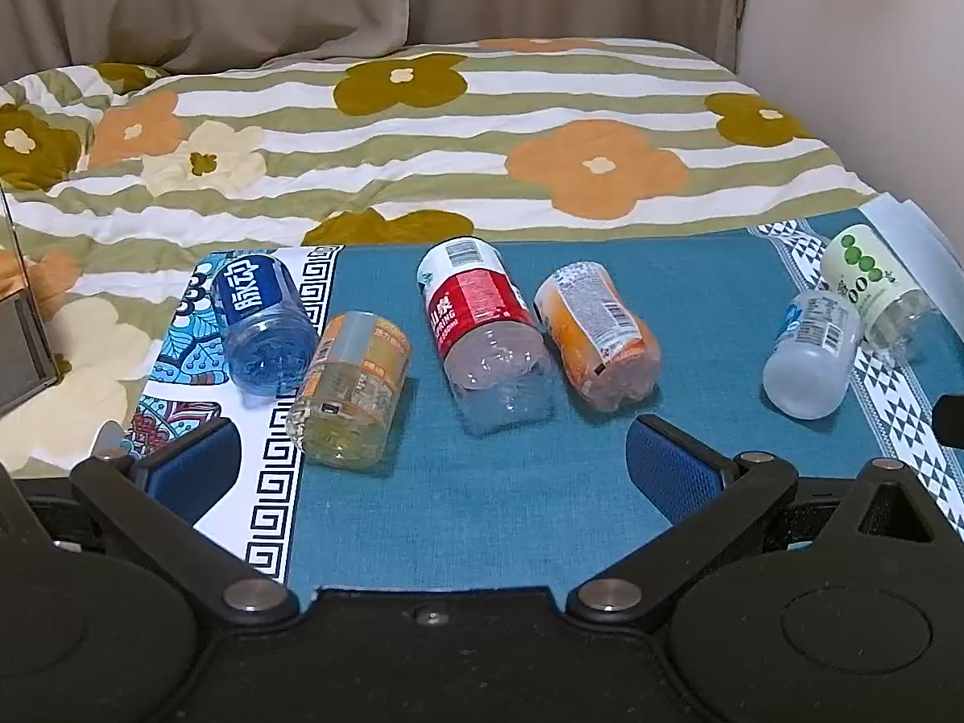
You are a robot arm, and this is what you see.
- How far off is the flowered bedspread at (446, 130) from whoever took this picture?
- The depth is 100.2cm.
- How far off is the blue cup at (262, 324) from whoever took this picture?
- The depth is 36.1cm.
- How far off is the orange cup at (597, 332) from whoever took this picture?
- The depth is 34.2cm.
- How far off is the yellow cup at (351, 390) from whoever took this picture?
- The depth is 32.4cm.
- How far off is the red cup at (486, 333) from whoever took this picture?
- The depth is 34.9cm.
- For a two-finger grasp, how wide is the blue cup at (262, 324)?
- About 5.7cm, judging by the image.
